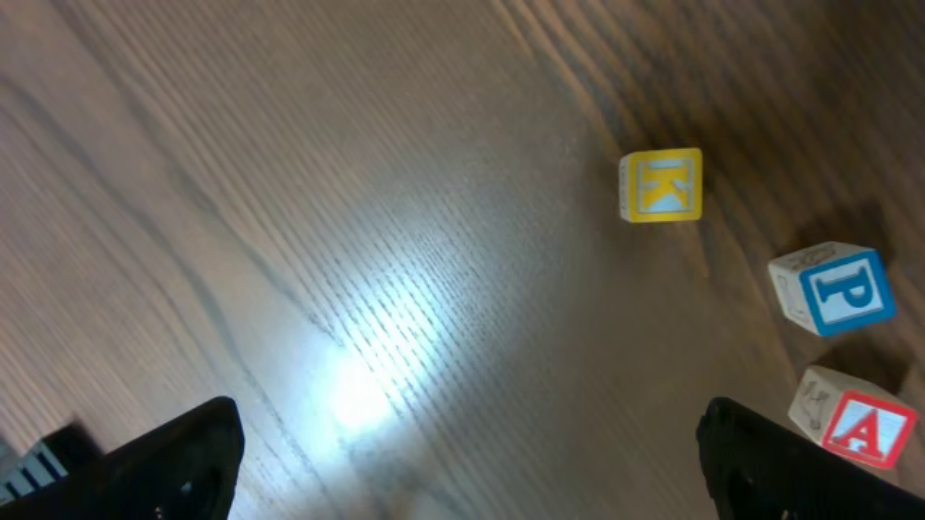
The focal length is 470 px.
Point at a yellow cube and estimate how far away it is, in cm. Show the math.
Location: (662, 172)
Opposite edges: (620, 185), (701, 185)
Size in the image = 701 - 620 = 81 px
True size: about 3.3 cm
Distance = focal length * true size / size in the image = 470 * 3.3 / 81 = 19.1 cm
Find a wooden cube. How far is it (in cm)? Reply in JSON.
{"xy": [849, 413], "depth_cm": 19.8}
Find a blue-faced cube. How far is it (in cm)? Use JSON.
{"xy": [827, 276], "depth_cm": 19.2}
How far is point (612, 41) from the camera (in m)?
0.221
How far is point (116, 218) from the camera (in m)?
0.291
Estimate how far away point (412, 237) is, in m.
0.255
